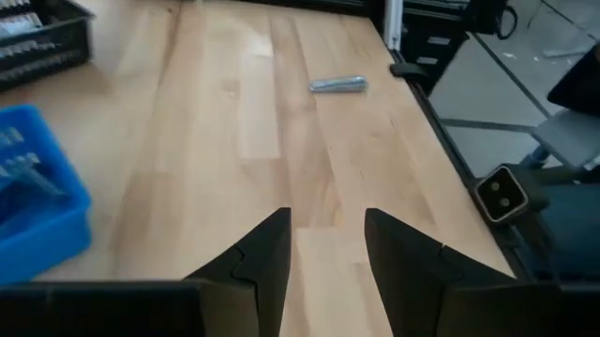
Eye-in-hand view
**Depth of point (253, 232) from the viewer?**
It's 8.5 centimetres away.

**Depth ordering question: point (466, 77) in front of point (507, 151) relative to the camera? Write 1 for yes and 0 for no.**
0

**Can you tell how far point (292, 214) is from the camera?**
About 27.2 centimetres.

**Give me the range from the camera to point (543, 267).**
That's 27.6 centimetres.

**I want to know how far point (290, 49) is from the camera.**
Somewhere near 44.9 centimetres.

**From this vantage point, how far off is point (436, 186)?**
That's 32.6 centimetres.

